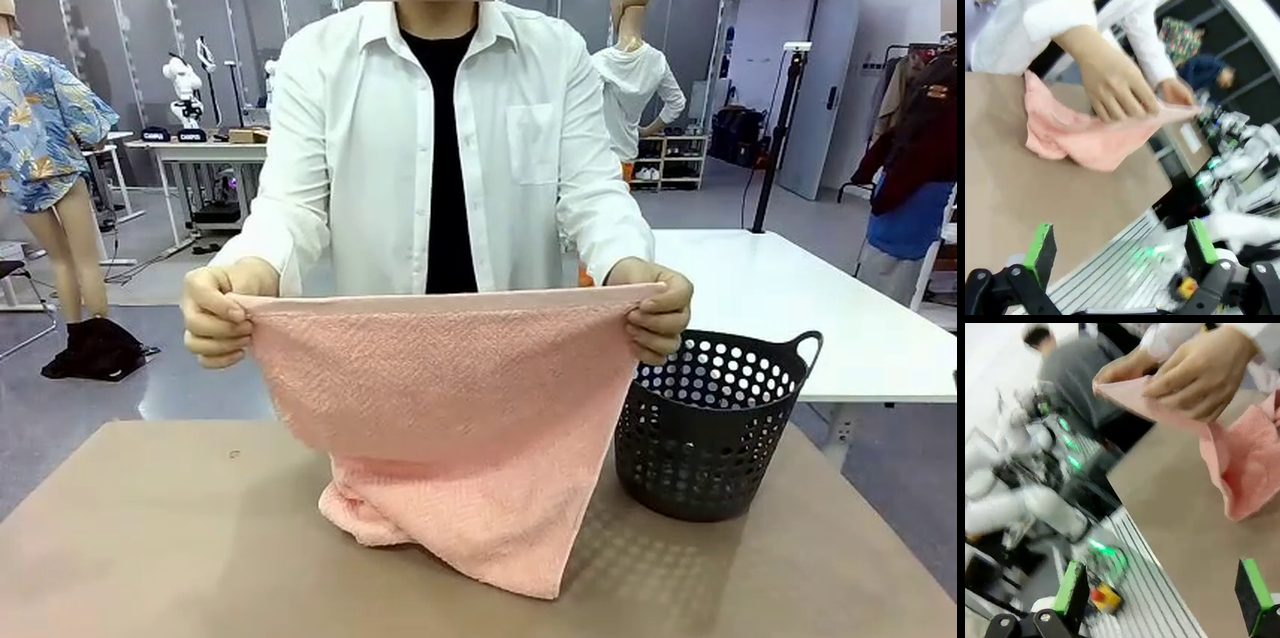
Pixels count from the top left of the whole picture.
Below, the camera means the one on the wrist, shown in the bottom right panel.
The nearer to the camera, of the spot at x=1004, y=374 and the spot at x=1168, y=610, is the spot at x=1168, y=610.
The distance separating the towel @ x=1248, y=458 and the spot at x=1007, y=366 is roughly 3.81 m.
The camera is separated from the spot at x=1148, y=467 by 0.98 m.
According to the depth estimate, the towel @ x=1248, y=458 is 0.63 m from the camera.
